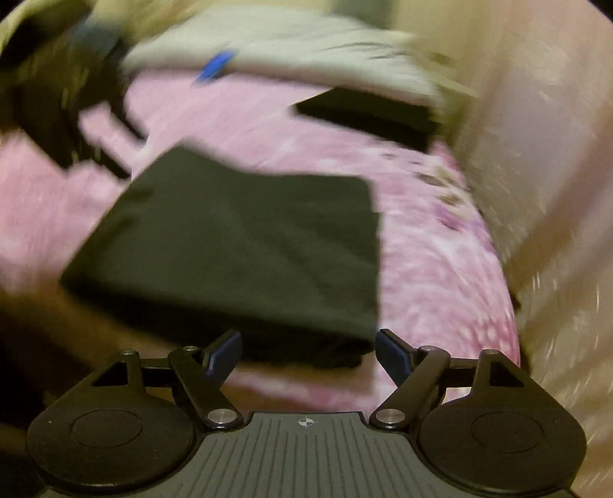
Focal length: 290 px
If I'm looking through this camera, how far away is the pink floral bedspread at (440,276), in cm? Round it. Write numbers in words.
thirty-two centimetres
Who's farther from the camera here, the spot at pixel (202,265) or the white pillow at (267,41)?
the white pillow at (267,41)
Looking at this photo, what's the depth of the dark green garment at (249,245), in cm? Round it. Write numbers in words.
twenty-four centimetres
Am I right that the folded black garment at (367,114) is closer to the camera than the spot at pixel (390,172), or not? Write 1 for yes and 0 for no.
0
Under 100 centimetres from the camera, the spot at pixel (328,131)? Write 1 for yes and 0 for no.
1
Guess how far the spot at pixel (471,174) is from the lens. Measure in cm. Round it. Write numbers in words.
one hundred forty-two centimetres
